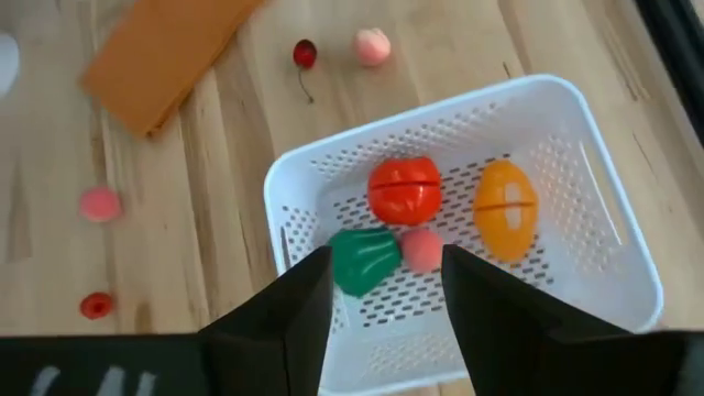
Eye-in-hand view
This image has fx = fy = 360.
What distance separates point x=405, y=332 from the camera? A rough figure will do.
about 28 centimetres

Distance of point x=303, y=188 from the lens? A rough figure will do.
about 27 centimetres

Quick sanity check: point x=253, y=48 more than 60 centimetres out from the camera? Write 1 for yes and 0 for no.
0

i need the depth for point x=88, y=374
A rough figure will do.
about 4 centimetres

Which has the larger depth value, point x=383, y=197 or point x=205, y=202?
point x=205, y=202

Calculate the distance from point x=205, y=202 to point x=88, y=374. A rough figure will do.
about 31 centimetres

